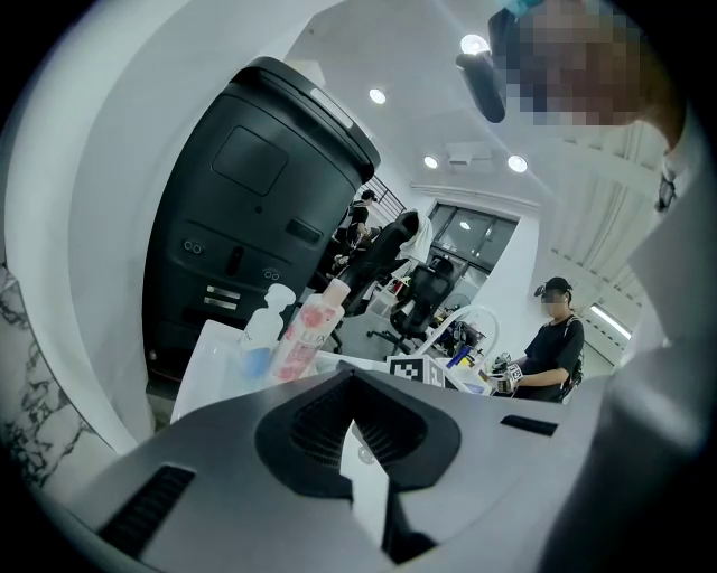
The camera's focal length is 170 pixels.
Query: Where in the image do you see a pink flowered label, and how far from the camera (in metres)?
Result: x=305, y=337, 0.2 meters
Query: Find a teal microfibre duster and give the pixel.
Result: not visible
